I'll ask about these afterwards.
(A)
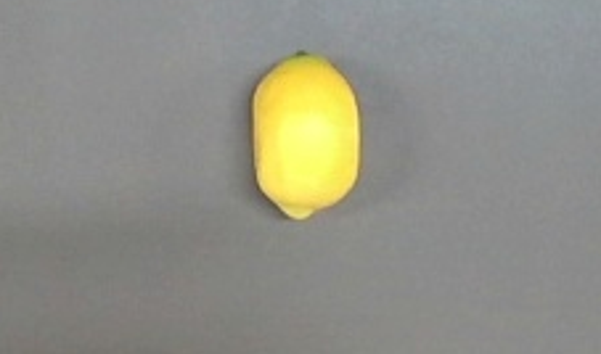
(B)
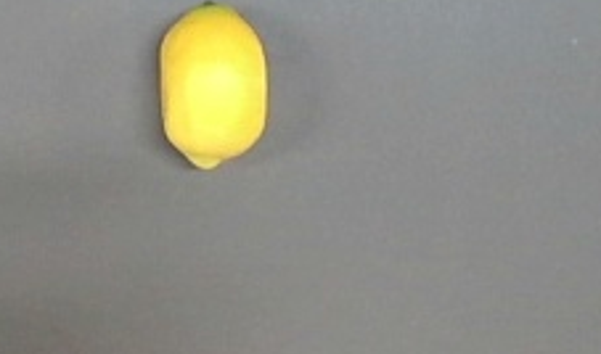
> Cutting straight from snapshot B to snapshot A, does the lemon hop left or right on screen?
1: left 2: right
2
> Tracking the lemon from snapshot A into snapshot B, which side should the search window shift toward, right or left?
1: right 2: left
2
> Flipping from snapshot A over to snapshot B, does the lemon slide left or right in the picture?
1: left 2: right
1
